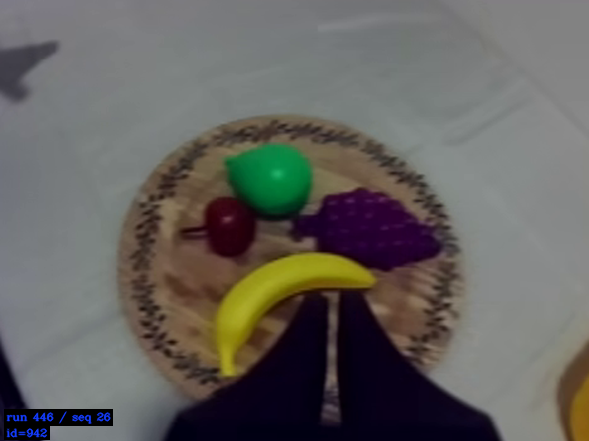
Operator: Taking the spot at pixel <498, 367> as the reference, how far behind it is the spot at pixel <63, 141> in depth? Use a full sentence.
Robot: Along the optical axis, the spot at pixel <63, 141> lies beyond the spot at pixel <498, 367> by 81 mm.
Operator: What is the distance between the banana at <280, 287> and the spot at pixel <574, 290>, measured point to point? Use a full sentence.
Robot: Between the banana at <280, 287> and the spot at pixel <574, 290>, the distance is 299 mm.
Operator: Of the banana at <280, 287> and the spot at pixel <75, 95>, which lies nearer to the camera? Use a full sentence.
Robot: Of the spot at pixel <75, 95> and the banana at <280, 287>, the one nearer the lens is the banana at <280, 287>.
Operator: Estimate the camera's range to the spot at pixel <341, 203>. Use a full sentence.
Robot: The camera's distance to the spot at pixel <341, 203> comes out to 408 mm.
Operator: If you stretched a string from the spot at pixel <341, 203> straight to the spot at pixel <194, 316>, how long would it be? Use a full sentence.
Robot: The direct distance between the spot at pixel <341, 203> and the spot at pixel <194, 316> works out to 153 mm.
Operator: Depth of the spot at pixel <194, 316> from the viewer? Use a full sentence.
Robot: Measured from the camera, the spot at pixel <194, 316> is 389 mm away.
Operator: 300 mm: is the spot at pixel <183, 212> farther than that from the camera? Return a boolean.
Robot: true
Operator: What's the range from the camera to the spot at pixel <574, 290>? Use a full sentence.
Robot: In camera coordinates, the spot at pixel <574, 290> has a depth of 435 mm.
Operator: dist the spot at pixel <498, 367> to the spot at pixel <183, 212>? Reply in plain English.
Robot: Straight-line distance, the spot at pixel <498, 367> to the spot at pixel <183, 212>: 314 mm.
